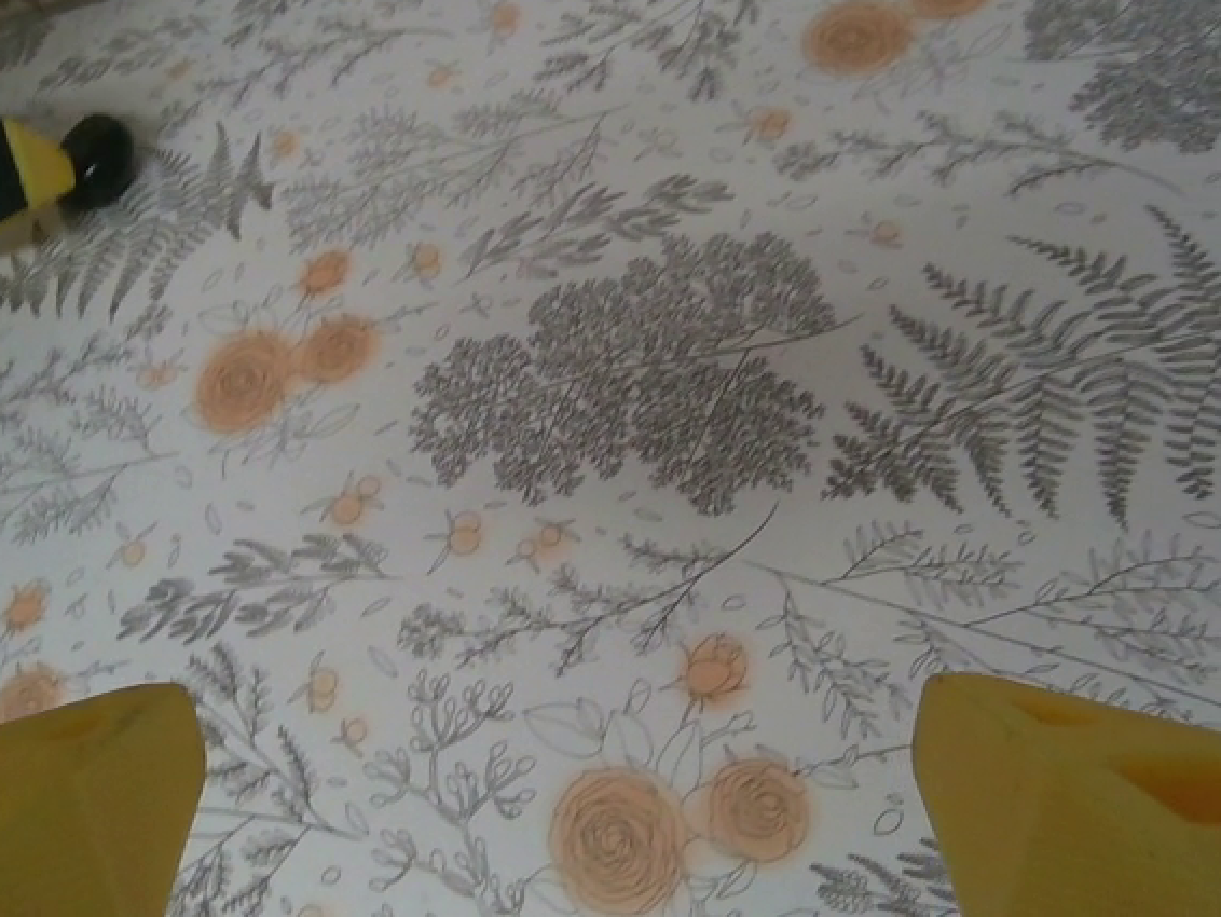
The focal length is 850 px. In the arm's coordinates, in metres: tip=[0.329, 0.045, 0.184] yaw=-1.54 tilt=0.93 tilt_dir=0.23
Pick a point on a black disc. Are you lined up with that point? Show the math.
Black disc: at (98, 145)
Spot straight below the gripper: (708, 780)
Offset right in the image: about -0.252 m
Offset up in the image: about 0.275 m
Image right, in the arm's axes = (cos(yaw), sin(yaw)) = (cos(-1.54), sin(-1.54)) = (0.031, -1.000)
Image up, in the arm's axes = (-sin(yaw), cos(yaw)) = (1.000, 0.031)
Move = offset right * image right + offset up * image up = -0.252 * (0.031, -1.000) + 0.275 * (1.000, 0.031) = (0.267, 0.261) m
Goal = tip + move = (0.329, 0.045) + (0.267, 0.261) = (0.596, 0.306) m
Length of the move = sqrt(0.267^2 + 0.261^2) = 0.373 m
Lined up (within 0.02 m)? 0.373 >= 0.02, so no
